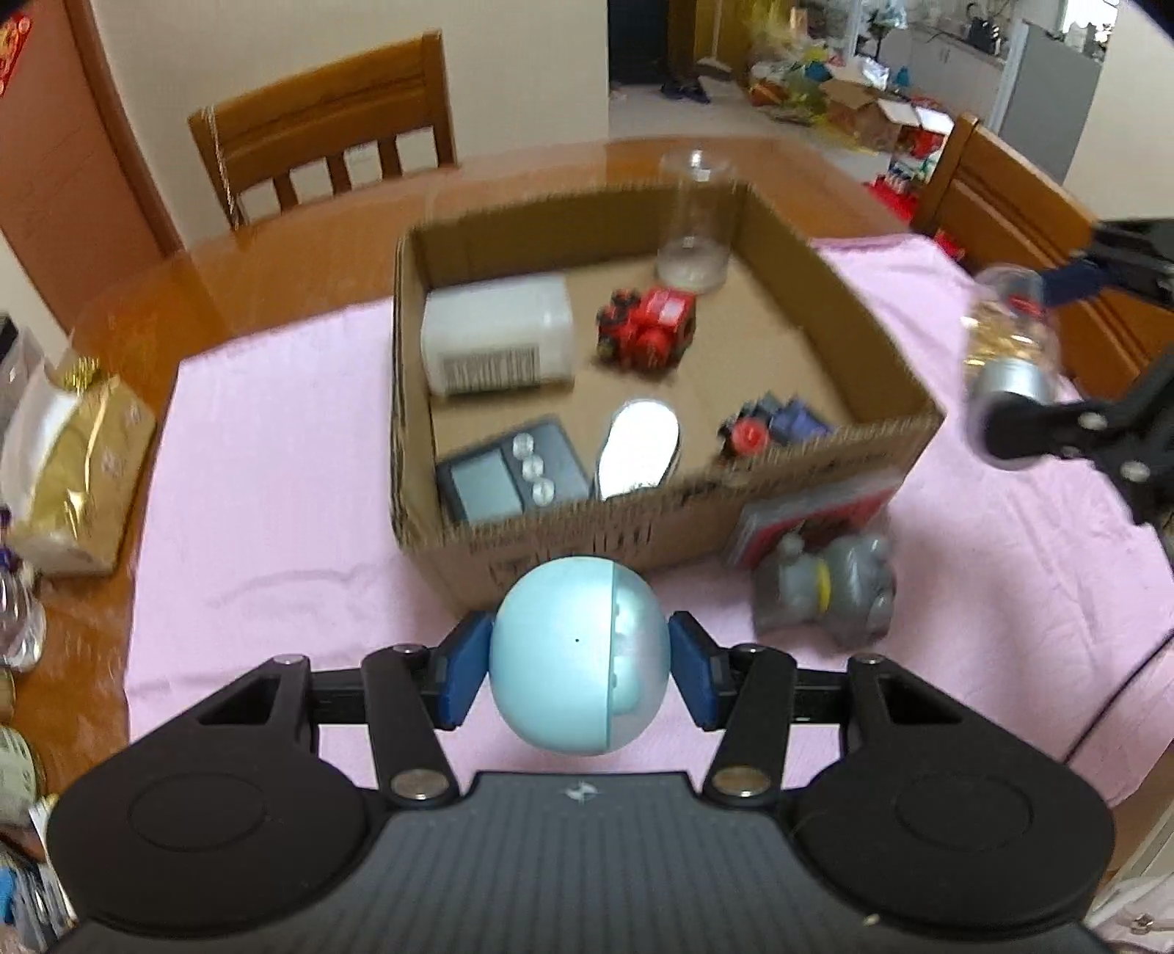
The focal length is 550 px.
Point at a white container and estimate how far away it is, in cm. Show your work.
Pixel: (500, 338)
Edges: (421, 344), (574, 327)
Size in pixels = sqrt((574 - 421)**2 + (344 - 327)**2) = 154 px
Real size ~ 8.1 cm
Depth = focal length * real size / size in pixels = 550 * 8.1 / 154 = 28.9 cm
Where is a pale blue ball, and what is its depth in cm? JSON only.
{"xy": [573, 654], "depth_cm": 12.9}
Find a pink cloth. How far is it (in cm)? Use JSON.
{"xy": [294, 456], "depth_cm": 30.7}
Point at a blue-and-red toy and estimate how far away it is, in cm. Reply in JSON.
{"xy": [778, 426], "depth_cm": 25.6}
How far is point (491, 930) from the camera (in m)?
0.038
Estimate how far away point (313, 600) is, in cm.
25.8
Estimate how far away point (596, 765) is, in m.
0.218
